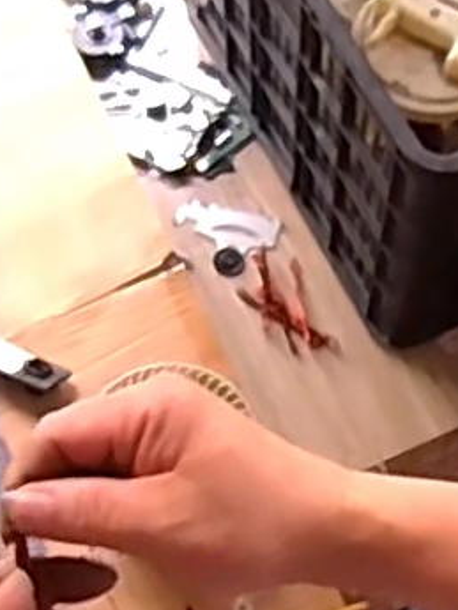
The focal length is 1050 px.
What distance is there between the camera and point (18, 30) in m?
1.143

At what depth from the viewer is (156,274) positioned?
973mm

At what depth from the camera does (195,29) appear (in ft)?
3.776

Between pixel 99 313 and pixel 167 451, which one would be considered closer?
pixel 167 451

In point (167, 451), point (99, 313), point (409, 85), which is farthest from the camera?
point (99, 313)

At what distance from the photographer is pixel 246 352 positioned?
3.187 feet

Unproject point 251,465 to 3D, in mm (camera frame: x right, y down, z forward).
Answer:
(8, 56, 364)

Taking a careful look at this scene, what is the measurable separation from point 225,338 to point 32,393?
184mm

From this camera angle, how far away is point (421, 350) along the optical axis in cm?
96.5

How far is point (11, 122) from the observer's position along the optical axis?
107.1 cm

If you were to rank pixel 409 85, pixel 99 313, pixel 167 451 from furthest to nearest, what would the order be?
pixel 99 313 → pixel 409 85 → pixel 167 451

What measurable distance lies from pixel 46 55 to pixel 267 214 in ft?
0.931

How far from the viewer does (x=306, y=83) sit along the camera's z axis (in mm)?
895

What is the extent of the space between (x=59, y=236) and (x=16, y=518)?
0.653 metres

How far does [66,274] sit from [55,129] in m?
0.164

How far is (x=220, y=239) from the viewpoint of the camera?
3.371 feet

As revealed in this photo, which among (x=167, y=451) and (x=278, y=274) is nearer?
(x=167, y=451)

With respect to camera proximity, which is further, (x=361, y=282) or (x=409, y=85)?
(x=361, y=282)

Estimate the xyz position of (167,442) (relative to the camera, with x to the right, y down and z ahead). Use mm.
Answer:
(-21, 48, 366)

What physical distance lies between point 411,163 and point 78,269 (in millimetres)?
364

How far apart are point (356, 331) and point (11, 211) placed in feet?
1.125

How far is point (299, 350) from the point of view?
96.6 centimetres

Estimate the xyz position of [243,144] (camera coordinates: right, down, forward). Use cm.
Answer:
(1.6, -16.2, 108.9)
